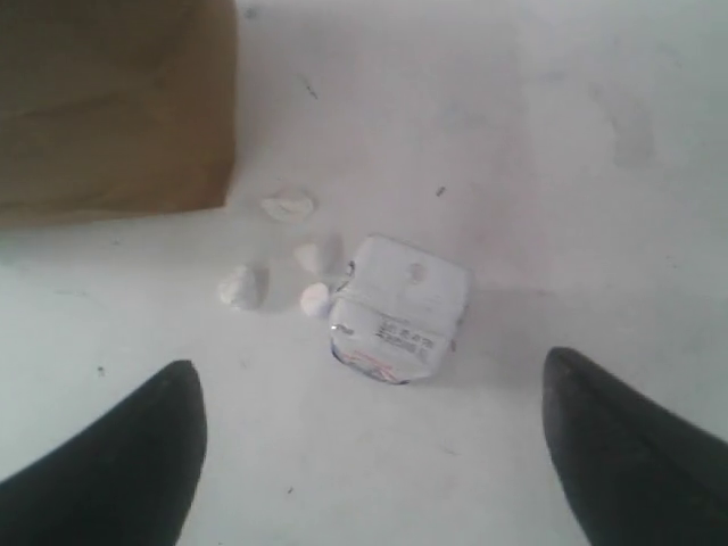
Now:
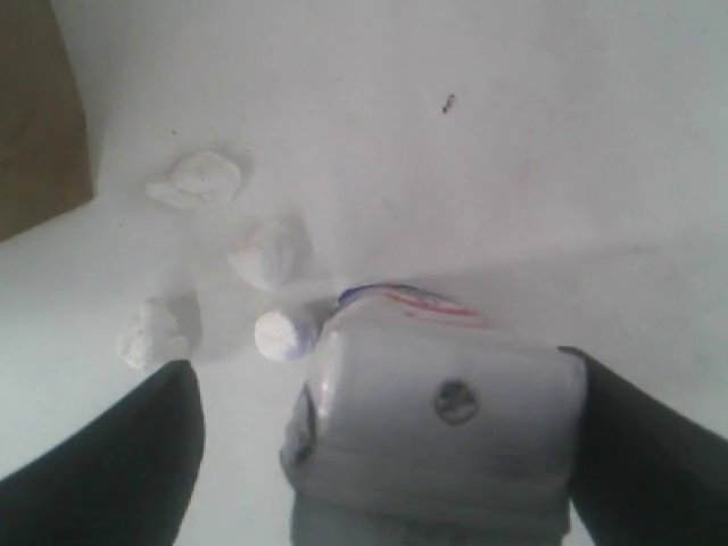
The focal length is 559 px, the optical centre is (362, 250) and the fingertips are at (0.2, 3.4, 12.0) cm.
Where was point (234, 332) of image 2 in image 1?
[288, 296]
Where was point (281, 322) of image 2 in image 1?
[321, 287]
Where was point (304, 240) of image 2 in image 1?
[340, 250]
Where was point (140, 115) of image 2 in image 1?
[263, 164]
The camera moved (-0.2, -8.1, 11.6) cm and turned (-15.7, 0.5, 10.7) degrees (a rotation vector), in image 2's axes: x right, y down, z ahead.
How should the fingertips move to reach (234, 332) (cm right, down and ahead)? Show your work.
In image 1: (288, 296)
Lens distortion: small
Without the rotation = (288, 296) rotated by (15.7, -0.5, -10.7) degrees = (278, 156)
Disparity in y = 156 - 332 = -176 px
Pixels from centre = 156 - 250 = -94 px
Depth = (focal length * move down - pixels from centre * move ahead) / disparity = (559 * (-8.1) - (-94) * 11.6) / (-176) = (-4527.9 - (-1090.4)) / (-176) = -3437.5 / (-176) = 19.5 cm
Right of the camera = (x - centre x) * depth / focal length = (234 - 362) * 19.5 / 559 = -4.5 cm
Down from the camera = (y - centre y) * depth / focal length = (332 - 250) * 19.5 / 559 = 2.9 cm
From the fingertips = (right, down, depth) - fingertips = (-4.5, 2.9, 19.5) - (0.2, 3.4, 12.0) = (-4.7, -0.5, 7.5) cm
Between the fingers? no
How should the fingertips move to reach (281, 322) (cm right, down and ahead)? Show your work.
In image 1: (321, 287)
Lens distortion: small
Without the rotation = (321, 287) rotated by (15.7, -0.5, -10.7) degrees = (309, 141)
Disparity in y = 141 - 322 = -181 px
Pixels from centre = 141 - 250 = -109 px
Depth = (focal length * move down - pixels from centre * move ahead) / disparity = (559 * (-8.1) - (-109) * 11.6) / (-181) = (-4527.9 - (-1264.4)) / (-181) = -3263.5 / (-181) = 18.0 cm
Right of the camera = (x - centre x) * depth / focal length = (281 - 362) * 18.0 / 559 = -2.6 cm
Down from the camera = (y - centre y) * depth / focal length = (322 - 250) * 18.0 / 559 = 2.3 cm
From the fingertips = (right, down, depth) - fingertips = (-2.6, 2.3, 18.0) - (0.2, 3.4, 12.0) = (-2.8, -1.1, 6.0) cm
Between the fingers? no
